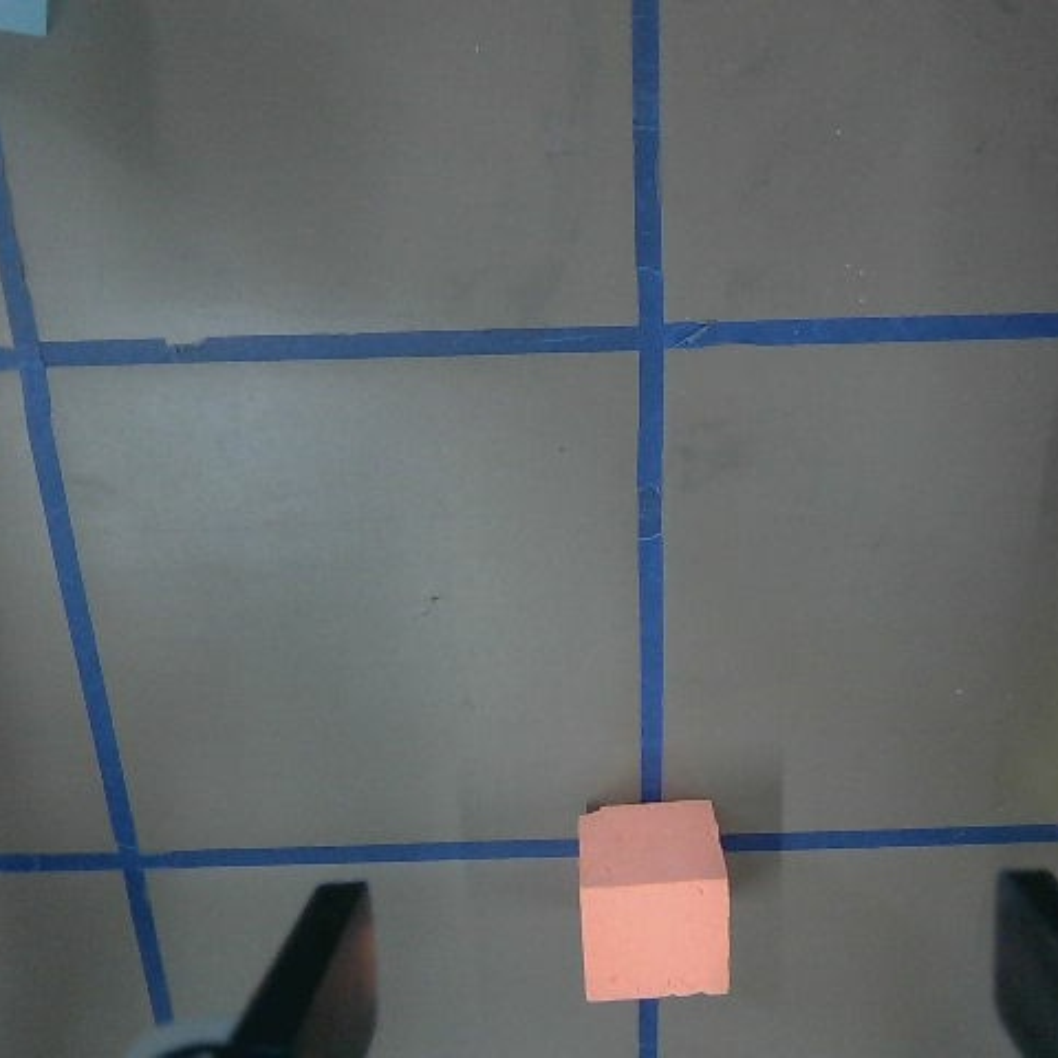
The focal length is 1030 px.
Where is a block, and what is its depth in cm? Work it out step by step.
Position in the image: (653, 882)
Edge pixels: (649, 805), (660, 996)
Apparent size = √((660 - 649)² + (996 - 805)²) = 191 px
Actual size ≈ 7.9 cm
Distance = focal length · actual size / apparent size = 1030 · 7.9 / 191 = 42.6 cm
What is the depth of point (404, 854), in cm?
48.0
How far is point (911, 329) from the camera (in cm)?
40.2
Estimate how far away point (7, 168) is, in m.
0.378
